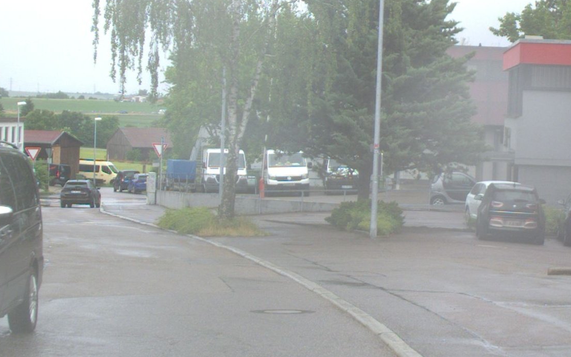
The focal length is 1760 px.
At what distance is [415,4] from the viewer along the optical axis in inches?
1925

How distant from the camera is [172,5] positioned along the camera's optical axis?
48.3 metres

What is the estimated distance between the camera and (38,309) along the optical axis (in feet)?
59.1

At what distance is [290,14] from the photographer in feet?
155

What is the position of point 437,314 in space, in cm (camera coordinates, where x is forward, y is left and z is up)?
(1967, -169, -151)

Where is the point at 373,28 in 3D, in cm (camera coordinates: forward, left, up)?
(5054, -251, 427)

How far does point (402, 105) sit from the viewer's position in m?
49.7

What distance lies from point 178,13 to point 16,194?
32901 mm

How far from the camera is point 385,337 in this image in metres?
17.7

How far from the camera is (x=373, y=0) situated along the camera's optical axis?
4908 cm

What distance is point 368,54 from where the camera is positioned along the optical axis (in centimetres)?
5020

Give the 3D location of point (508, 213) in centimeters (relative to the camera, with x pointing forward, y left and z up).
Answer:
(4732, -600, -92)

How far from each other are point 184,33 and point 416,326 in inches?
1167

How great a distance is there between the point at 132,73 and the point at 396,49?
7.44m

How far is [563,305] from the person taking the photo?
21614 millimetres
